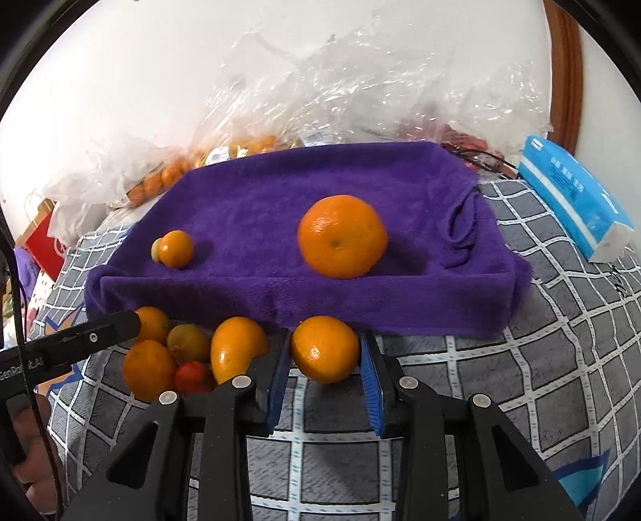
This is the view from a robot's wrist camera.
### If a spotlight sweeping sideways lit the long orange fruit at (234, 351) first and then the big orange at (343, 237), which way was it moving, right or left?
right

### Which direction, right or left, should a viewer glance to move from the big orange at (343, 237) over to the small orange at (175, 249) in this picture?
left

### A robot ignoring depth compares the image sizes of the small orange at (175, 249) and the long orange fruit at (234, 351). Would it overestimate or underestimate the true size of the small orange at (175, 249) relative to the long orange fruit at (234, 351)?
underestimate

